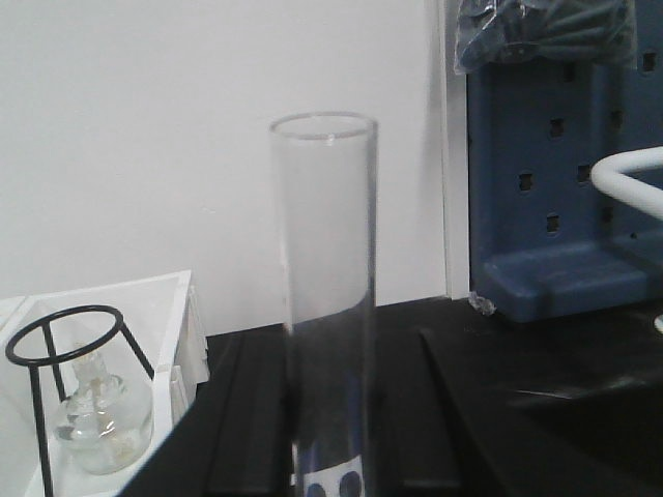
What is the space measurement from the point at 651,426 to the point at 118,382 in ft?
1.500

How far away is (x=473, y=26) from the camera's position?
17.65 inches

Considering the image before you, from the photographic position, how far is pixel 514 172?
560mm

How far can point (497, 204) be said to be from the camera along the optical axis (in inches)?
22.47

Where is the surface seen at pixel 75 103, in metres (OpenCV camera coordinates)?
(-0.251, -0.128, 0.498)

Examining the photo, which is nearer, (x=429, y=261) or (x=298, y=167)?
(x=298, y=167)

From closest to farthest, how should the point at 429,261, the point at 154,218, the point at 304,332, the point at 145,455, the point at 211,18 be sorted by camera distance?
the point at 304,332, the point at 145,455, the point at 211,18, the point at 154,218, the point at 429,261

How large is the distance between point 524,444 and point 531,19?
0.451 m

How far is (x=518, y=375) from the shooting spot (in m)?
0.479

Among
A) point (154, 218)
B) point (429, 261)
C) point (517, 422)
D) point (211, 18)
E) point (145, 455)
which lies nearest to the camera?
point (517, 422)

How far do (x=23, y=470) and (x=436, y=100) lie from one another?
50.8cm

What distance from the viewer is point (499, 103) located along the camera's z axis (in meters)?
0.529

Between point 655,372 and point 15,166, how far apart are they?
639 millimetres

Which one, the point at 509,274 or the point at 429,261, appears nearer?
the point at 509,274

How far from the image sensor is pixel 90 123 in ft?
1.663

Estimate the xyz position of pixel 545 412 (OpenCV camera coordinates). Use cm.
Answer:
(18.1, 15.3, 43.8)

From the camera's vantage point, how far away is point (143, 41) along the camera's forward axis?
49.0 cm

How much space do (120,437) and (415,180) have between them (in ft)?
1.263

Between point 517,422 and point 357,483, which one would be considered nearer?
point 517,422

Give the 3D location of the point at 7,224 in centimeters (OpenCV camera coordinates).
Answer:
(-33.5, -1.1, 52.7)

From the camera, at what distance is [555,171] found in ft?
1.857

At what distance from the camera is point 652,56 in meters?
0.532

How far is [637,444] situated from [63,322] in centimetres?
53.1
